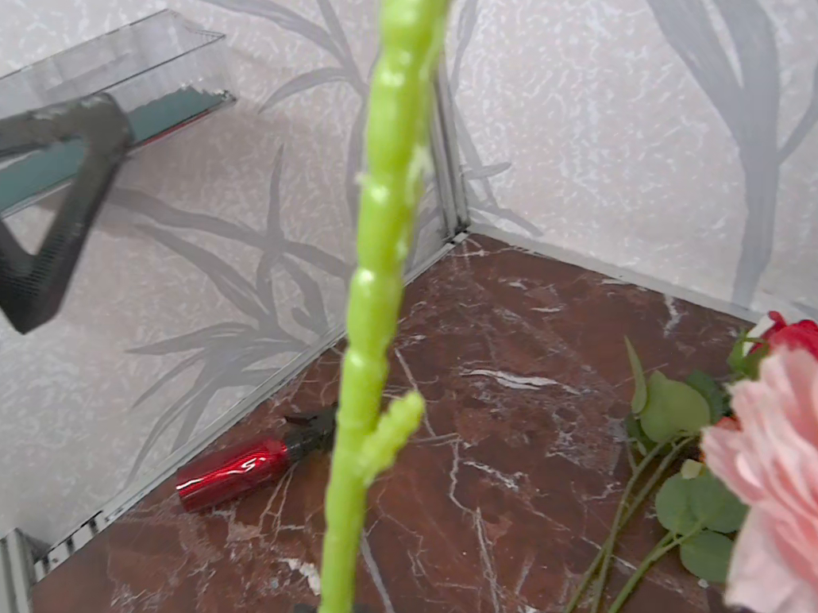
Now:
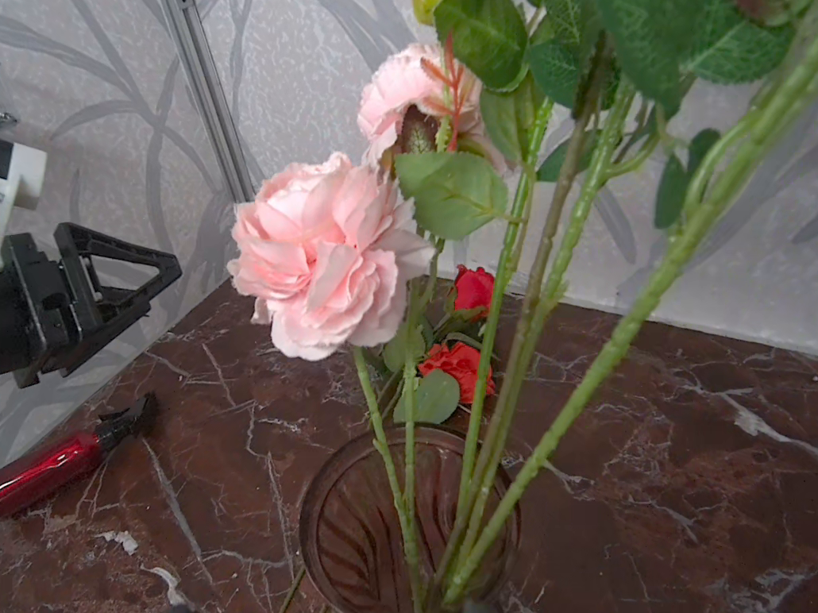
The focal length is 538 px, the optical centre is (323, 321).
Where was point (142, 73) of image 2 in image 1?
[358, 35]
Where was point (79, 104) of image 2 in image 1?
[291, 73]
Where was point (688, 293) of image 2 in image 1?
out of view
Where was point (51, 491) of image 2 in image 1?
[236, 494]
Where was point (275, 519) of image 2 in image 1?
[487, 602]
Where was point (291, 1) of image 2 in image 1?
out of view
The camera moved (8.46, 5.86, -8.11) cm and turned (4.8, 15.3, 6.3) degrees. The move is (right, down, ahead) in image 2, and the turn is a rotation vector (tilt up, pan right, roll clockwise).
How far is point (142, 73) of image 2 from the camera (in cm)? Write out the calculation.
Same point in image 1: (358, 35)
Lens distortion: small, but non-square pixels can throw off triangulation
Depth by eye ~ 76.4 cm
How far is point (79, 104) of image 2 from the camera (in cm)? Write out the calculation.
Same point in image 1: (291, 73)
Lens distortion: small, but non-square pixels can throw off triangulation
Depth by eye ~ 71.0 cm
